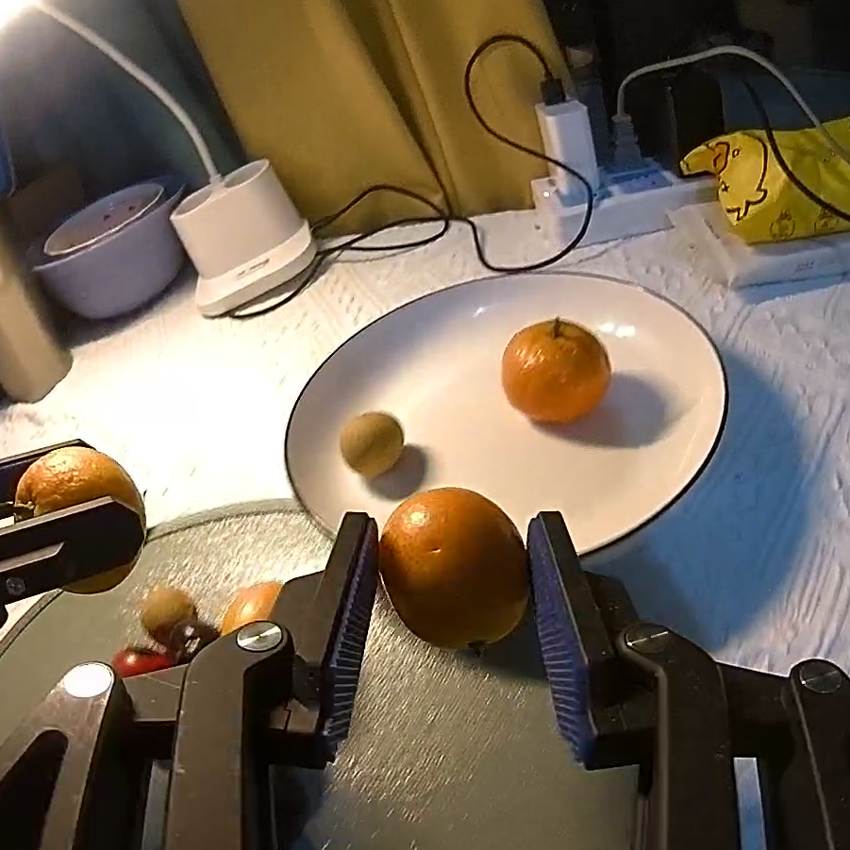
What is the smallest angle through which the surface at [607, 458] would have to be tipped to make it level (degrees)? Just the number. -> 3
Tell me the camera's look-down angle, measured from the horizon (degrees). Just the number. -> 41
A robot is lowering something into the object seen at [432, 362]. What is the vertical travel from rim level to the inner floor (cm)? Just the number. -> 2.2
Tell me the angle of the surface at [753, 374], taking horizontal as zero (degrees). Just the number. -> 0
